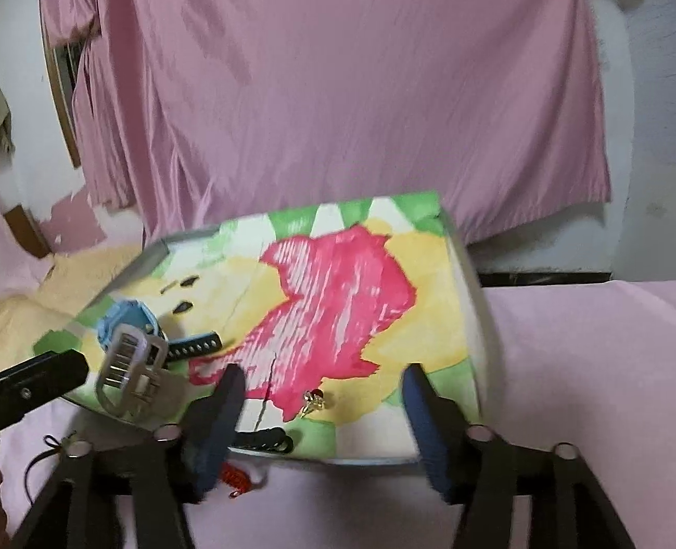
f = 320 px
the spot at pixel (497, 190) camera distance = 82.7 centimetres
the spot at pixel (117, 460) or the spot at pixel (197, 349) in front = the spot at pixel (117, 460)
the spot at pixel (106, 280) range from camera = 116.5 centimetres
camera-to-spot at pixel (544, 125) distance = 70.9 centimetres
